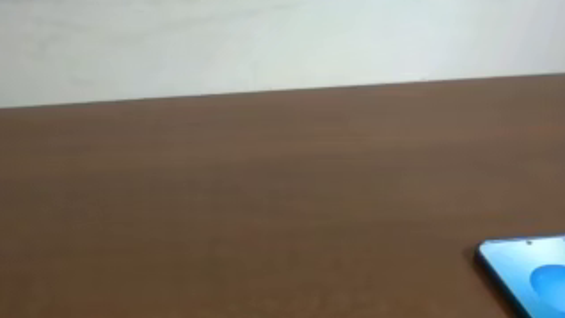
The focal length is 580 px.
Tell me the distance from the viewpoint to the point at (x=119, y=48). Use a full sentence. Looking through the camera, the point at (x=119, y=48) is about 57.7 cm away.
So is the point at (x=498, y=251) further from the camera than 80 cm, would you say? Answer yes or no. no
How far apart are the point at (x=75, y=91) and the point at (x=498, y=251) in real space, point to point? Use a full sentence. The distance from the point at (x=75, y=91) to the point at (x=498, y=251) is 42.4 cm.
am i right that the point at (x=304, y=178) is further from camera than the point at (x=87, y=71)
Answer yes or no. no
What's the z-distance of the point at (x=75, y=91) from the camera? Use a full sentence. Along the camera's viewing axis, the point at (x=75, y=91) is 58.6 cm out.
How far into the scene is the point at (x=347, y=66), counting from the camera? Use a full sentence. The point at (x=347, y=66) lies at roughly 65.0 cm from the camera.
